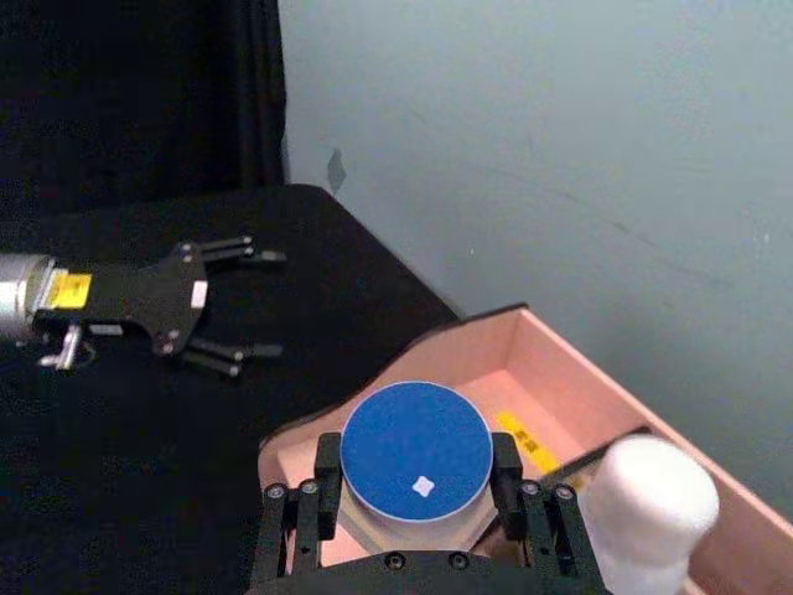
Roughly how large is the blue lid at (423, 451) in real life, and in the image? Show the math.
Physical size ≈ 4.5 cm
Opposite edges: (341, 451), (491, 451)
Size in the image = 491 - 341 = 150 px
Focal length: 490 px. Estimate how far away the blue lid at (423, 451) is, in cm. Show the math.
Distance from the camera = focal length × physical size / size in the image = 490 × 4.5 / 150 = 14.7 cm
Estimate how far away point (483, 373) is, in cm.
34.7
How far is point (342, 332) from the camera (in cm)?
51.3
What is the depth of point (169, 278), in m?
0.322
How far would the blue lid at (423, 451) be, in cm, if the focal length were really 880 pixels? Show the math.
Distance from the camera = focal length × physical size / size in the image = 880 × 4.5 / 150 = 26.4 cm
